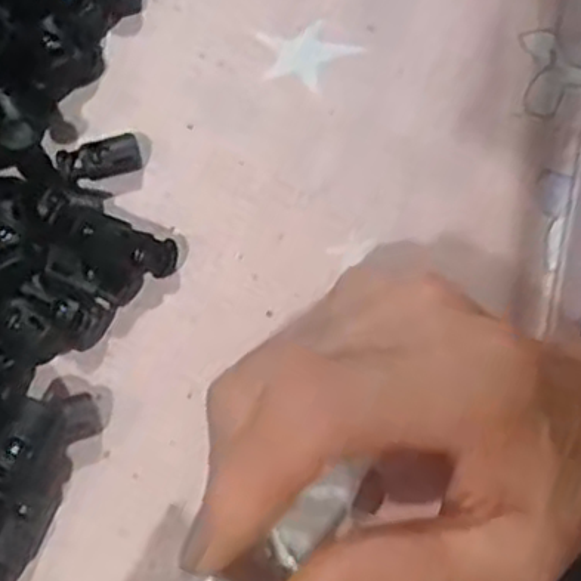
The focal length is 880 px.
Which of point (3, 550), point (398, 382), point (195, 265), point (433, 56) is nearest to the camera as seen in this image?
point (398, 382)

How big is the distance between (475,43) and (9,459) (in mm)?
216

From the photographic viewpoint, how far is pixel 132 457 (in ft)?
0.88

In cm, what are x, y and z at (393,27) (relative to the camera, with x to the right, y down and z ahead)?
(3.9, -10.0, 32.5)

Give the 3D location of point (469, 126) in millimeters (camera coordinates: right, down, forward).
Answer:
(64, -59, 309)

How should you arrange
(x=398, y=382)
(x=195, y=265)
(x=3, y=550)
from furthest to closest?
(x=195, y=265), (x=3, y=550), (x=398, y=382)

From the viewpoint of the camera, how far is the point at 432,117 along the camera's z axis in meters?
0.31

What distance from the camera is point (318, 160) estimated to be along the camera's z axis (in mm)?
303

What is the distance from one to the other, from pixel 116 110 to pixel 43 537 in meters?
0.14

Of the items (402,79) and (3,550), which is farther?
(402,79)

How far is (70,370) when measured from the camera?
277mm

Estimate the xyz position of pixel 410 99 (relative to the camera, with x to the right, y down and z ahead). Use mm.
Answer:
(43, -69, 313)

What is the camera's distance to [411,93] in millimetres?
314

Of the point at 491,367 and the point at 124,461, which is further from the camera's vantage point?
the point at 124,461

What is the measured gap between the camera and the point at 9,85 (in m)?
0.28

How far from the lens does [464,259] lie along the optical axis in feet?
0.97

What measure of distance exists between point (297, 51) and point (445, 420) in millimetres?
176

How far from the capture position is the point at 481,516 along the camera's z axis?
204 mm

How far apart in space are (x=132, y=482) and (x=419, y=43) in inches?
7.24

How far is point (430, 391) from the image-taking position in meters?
0.19

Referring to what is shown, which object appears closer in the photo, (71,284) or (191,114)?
(71,284)

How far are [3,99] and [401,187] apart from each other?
0.14 metres

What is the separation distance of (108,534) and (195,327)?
0.07 m
